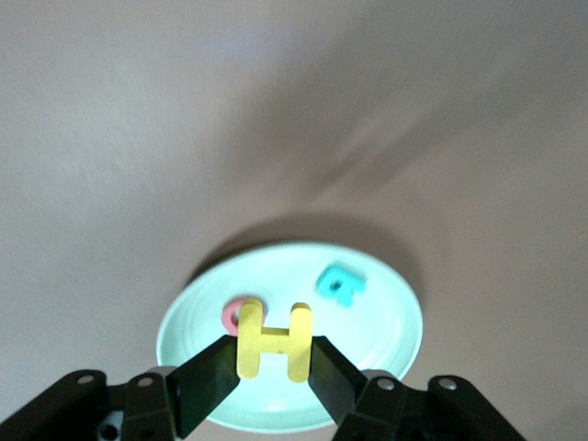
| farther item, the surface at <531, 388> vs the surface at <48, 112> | the surface at <531, 388> |
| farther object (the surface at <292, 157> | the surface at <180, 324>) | the surface at <180, 324> |
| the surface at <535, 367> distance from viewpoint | 356 mm |
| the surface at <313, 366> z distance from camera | 140 mm |
